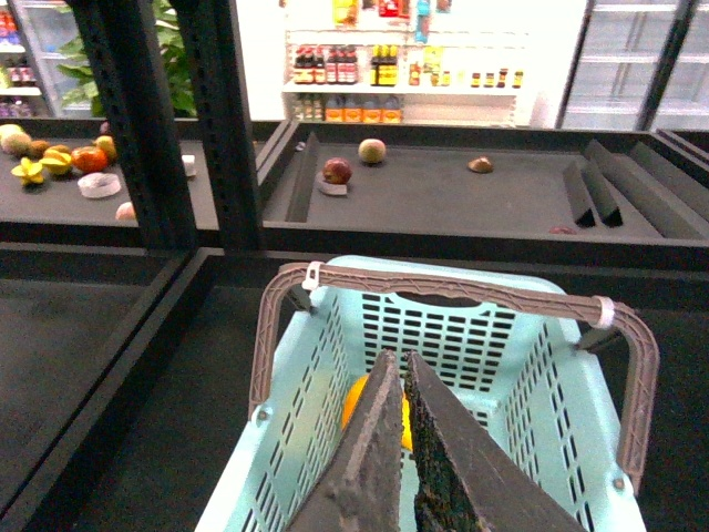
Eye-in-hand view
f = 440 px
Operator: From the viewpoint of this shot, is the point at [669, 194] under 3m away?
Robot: yes
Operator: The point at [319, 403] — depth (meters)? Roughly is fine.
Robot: 0.48
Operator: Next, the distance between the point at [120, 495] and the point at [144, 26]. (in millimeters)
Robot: 624
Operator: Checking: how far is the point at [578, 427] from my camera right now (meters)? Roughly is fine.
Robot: 0.37
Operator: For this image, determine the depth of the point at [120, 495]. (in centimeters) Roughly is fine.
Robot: 49
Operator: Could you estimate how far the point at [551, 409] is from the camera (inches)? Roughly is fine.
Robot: 17
